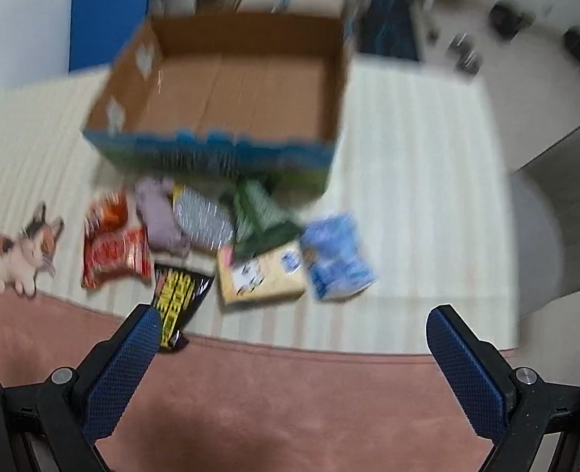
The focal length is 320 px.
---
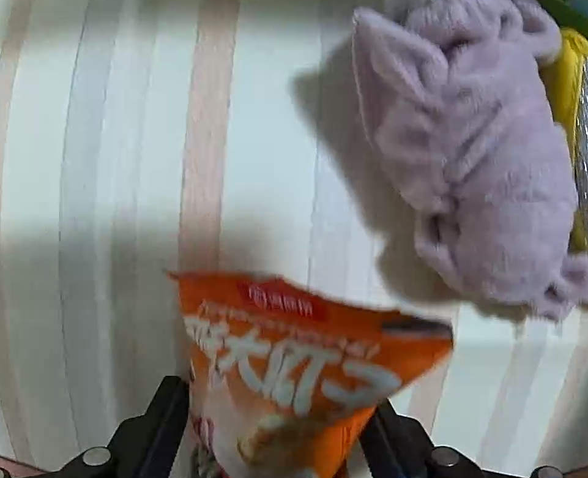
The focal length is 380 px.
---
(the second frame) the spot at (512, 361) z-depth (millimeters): 101
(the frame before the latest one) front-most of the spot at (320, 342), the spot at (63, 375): spot at (63, 375)
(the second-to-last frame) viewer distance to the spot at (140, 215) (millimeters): 411
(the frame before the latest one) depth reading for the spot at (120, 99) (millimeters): 379
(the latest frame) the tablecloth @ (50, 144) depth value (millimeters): 89
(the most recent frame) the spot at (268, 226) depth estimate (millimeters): 94
